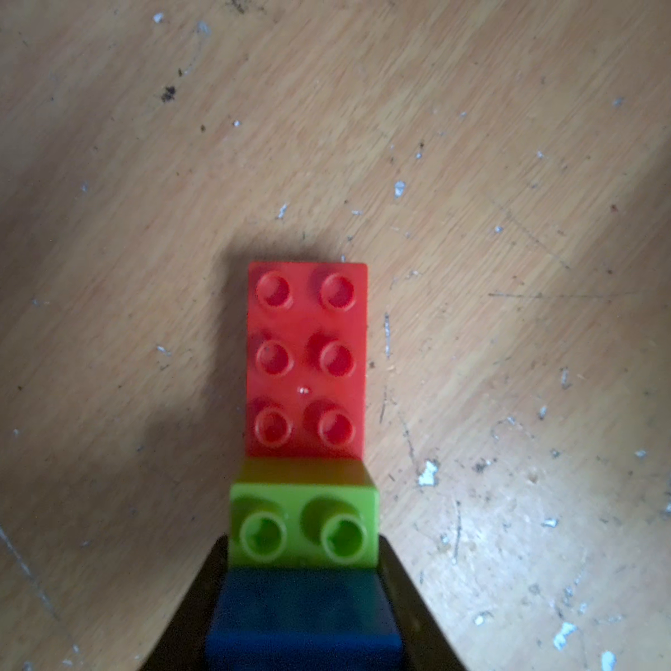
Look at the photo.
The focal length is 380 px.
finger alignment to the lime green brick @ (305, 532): right by 0 centimeters, then up by 2 centimeters
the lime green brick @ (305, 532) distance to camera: 8 centimeters
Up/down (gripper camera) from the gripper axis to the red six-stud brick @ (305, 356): up
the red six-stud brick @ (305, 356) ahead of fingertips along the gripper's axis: 2 centimeters
